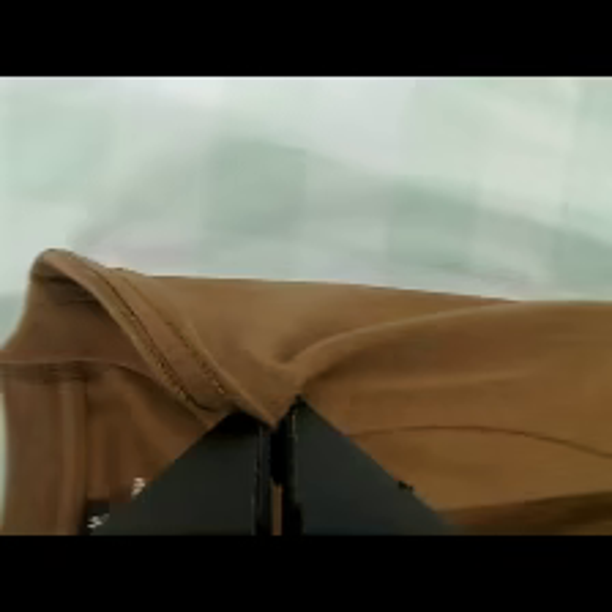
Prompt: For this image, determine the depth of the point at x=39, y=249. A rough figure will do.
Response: ~10 inches

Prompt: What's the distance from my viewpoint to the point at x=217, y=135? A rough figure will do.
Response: ~10 inches

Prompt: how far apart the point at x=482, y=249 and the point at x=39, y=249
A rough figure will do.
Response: ~7 inches

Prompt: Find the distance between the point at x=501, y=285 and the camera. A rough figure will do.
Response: ~12 inches

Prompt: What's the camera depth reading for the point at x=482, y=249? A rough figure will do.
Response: ~11 inches

